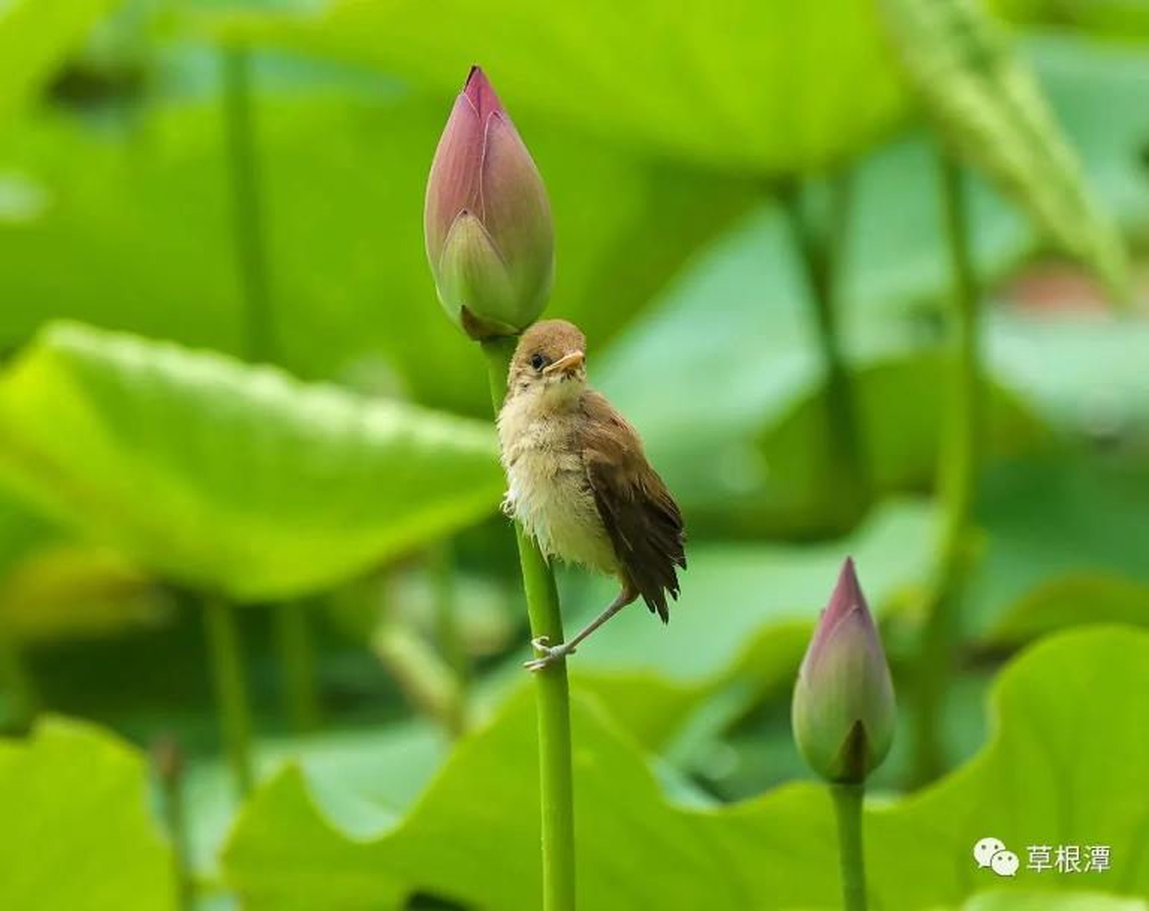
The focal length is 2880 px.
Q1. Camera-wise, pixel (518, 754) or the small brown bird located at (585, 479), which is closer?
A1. small brown bird located at (585, 479)

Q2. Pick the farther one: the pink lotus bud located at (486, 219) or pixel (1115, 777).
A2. pixel (1115, 777)

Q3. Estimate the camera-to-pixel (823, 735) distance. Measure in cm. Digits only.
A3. 92.4

